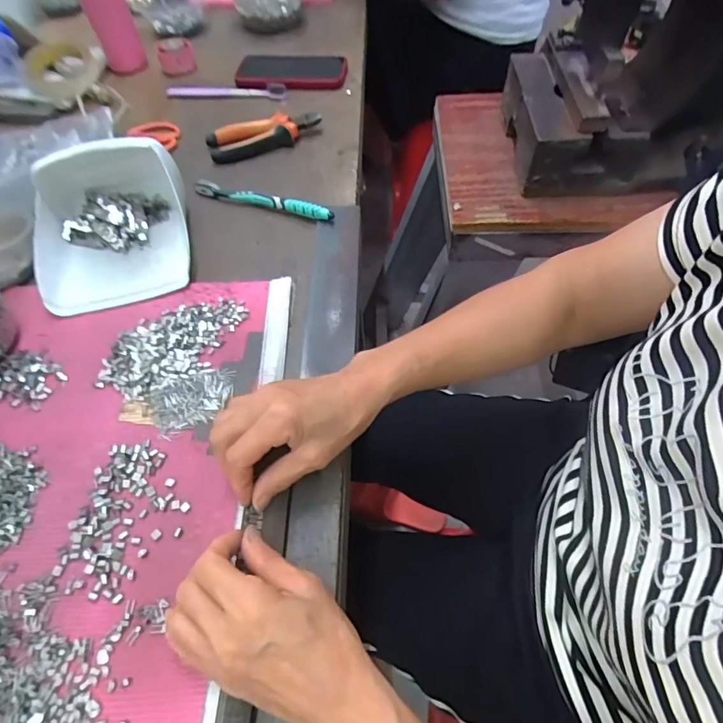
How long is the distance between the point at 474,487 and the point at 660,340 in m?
0.340

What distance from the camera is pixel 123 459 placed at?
38.2 cm

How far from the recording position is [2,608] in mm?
327

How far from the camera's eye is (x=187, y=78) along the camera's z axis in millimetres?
766

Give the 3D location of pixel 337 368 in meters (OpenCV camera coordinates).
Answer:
(-0.022, 0.006, 0.438)

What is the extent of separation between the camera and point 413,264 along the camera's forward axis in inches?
41.07

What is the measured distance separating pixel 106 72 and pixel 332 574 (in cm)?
84.2

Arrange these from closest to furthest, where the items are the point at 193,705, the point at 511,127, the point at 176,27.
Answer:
1. the point at 193,705
2. the point at 511,127
3. the point at 176,27

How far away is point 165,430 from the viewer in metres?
0.397

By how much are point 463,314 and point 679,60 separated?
0.419 m

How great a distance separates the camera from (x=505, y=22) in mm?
1010

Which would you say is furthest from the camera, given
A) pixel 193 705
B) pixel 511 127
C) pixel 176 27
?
pixel 176 27

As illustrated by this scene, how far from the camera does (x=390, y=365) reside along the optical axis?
35.7 cm

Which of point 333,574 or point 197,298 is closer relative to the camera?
point 333,574

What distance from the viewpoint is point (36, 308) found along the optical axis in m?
0.473

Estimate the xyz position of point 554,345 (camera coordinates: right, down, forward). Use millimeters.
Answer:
(168, -14, 407)

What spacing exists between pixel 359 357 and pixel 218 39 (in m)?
0.746

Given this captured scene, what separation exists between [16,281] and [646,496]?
1.986ft

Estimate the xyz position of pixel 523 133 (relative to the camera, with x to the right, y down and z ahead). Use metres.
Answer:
(0.205, -0.289, 0.590)

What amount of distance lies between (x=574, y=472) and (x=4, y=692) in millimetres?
448

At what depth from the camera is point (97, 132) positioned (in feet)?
2.115

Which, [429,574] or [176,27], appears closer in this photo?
[429,574]

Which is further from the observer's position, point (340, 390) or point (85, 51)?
point (85, 51)
